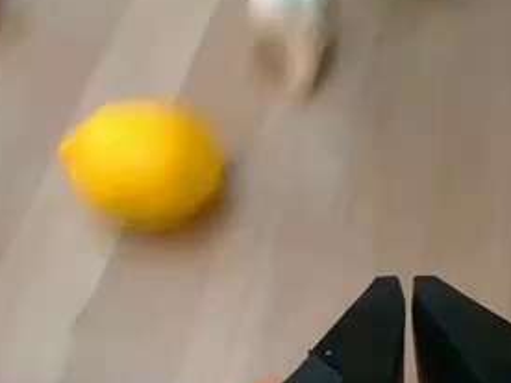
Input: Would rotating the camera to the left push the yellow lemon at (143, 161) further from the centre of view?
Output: No.
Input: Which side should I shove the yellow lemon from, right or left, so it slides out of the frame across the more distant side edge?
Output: Left.
